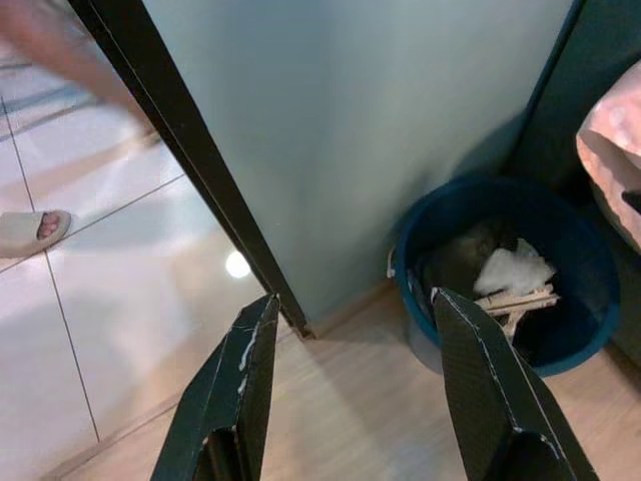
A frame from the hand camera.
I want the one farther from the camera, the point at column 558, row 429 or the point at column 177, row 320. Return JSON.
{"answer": "point at column 177, row 320"}

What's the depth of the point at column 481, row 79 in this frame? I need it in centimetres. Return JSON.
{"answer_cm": 47.3}

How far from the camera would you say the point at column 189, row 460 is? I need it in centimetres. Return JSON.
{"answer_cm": 6.3}

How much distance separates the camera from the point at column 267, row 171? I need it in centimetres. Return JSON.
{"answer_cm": 38.7}

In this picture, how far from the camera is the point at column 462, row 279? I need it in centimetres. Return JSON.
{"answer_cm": 67.1}

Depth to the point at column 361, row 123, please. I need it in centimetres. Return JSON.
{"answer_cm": 40.9}

